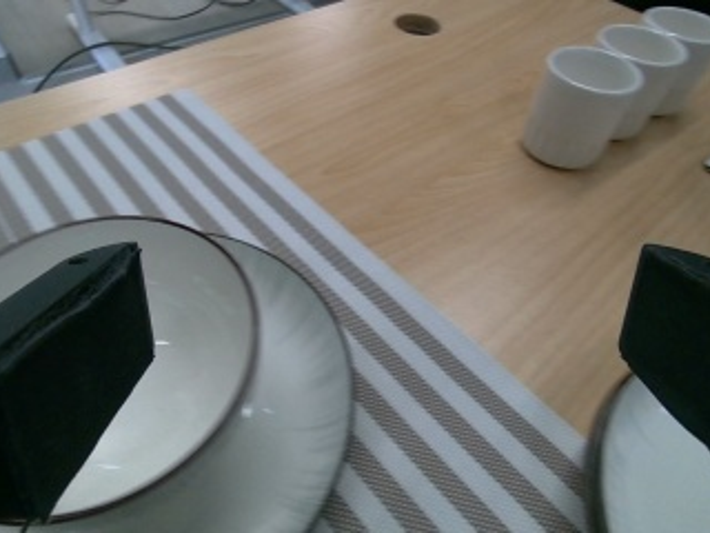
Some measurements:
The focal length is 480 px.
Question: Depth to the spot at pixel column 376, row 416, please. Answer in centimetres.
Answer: It's about 22.9 centimetres away.

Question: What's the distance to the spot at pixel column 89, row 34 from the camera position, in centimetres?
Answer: It's about 158.2 centimetres away.

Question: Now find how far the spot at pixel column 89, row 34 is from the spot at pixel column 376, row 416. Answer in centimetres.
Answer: Just about 182.5 centimetres.

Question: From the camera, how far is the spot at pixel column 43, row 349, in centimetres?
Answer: Somewhere near 6.4 centimetres.

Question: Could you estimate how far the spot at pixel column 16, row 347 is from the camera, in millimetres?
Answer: 61 millimetres.

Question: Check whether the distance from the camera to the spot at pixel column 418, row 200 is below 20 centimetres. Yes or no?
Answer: No.

